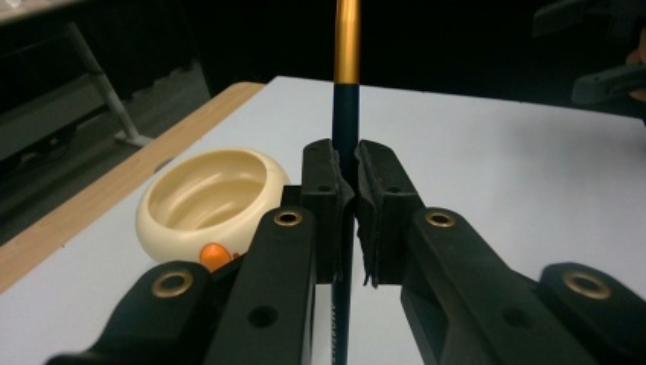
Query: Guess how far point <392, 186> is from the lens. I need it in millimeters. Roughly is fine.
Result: Its depth is about 84 millimetres.
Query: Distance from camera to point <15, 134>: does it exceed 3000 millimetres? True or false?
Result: false
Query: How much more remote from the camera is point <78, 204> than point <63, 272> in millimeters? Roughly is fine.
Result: That's about 105 millimetres.
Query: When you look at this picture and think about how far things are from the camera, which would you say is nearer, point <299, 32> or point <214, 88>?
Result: Looks like point <299, 32>.
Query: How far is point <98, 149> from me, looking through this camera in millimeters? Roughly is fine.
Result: The camera is 1786 millimetres from point <98, 149>.
